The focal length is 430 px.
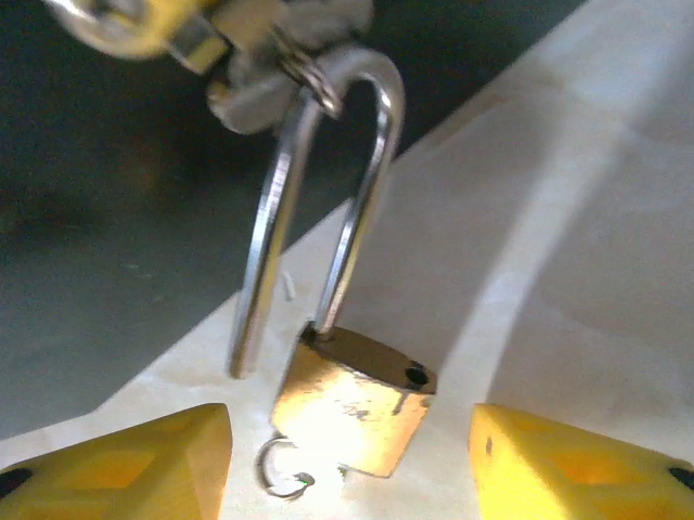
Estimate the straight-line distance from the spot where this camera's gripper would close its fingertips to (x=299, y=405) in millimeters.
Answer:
12

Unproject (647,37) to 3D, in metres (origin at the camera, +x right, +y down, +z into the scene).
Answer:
(0.066, -0.050, 0.093)

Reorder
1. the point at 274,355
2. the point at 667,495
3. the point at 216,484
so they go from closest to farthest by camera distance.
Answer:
1. the point at 667,495
2. the point at 216,484
3. the point at 274,355

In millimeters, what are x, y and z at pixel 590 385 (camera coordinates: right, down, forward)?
(52, 26, 91)

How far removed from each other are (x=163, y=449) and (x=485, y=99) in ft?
0.328

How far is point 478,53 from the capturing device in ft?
0.300

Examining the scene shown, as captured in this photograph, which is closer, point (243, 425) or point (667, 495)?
point (667, 495)

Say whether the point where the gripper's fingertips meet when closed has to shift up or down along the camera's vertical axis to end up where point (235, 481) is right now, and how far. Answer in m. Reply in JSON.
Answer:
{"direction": "down", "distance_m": 0.023}

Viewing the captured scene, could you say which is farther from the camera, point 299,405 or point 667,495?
point 299,405

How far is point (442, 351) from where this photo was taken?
10.1 centimetres

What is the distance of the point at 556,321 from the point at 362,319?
0.146 feet

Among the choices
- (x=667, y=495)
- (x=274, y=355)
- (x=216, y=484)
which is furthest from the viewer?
(x=274, y=355)

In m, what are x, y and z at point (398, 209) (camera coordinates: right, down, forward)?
(0.013, -0.014, 0.106)

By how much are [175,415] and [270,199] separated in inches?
1.88

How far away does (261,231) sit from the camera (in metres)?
0.071

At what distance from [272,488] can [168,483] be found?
5.5cm

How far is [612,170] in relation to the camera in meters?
0.093

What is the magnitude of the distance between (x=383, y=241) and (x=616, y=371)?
0.059 metres

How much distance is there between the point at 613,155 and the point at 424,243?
4.5cm

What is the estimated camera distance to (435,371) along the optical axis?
0.101 meters

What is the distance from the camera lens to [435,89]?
9.3cm

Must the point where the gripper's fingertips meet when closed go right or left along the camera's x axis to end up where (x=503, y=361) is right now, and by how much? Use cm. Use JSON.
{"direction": "right", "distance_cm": 3.5}

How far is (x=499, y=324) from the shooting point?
97mm

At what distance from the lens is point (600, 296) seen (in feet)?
0.301

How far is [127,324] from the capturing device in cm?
10.3

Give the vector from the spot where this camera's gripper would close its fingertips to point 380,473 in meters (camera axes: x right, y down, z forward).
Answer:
(0.007, 0.012, 0.003)

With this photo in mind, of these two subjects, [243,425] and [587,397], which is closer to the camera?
[587,397]
